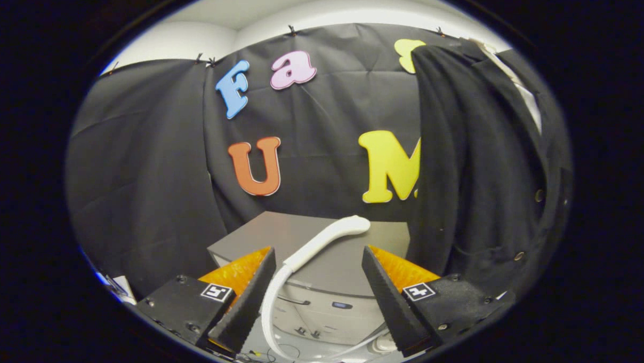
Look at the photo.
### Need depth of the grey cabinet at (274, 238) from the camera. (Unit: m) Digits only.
0.416

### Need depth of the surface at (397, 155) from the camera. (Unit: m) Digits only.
0.576

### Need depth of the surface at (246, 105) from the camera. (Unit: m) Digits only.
0.667

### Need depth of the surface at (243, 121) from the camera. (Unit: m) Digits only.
0.695

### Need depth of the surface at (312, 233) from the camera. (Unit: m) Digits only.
0.437

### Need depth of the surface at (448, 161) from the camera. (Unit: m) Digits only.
0.174

